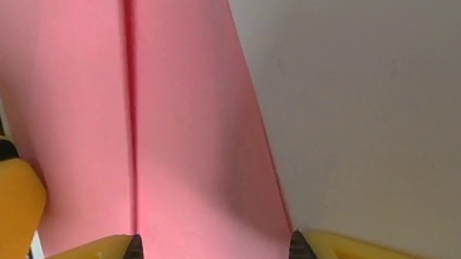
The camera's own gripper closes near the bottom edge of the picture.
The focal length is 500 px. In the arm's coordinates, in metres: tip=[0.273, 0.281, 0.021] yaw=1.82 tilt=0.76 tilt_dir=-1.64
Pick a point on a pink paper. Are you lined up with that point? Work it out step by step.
Pink paper: pixel (214, 226)
Where the gripper would land if it went straight down: (246, 238)
Error right in the image ~ -0.008 m
Error up in the image ~ -0.001 m
Image right, in the arm's axes = (cos(yaw), sin(yaw)) = (cos(1.82), sin(1.82)) = (-0.247, 0.969)
Image up, in the arm's axes = (-sin(yaw), cos(yaw)) = (-0.969, -0.247)
Move = error right * image right + error up * image up = -0.008 * (-0.247, 0.969) + (-0.001) * (-0.969, -0.247) = (0.003, -0.008) m
Goal = tip + move = (0.273, 0.281) + (0.003, -0.008) = (0.276, 0.273) m
Length of the move = sqrt(0.003**2 + (-0.008)**2) = 0.009 m
Lined up (within 0.02 m)? 0.009 < 0.02, so yes
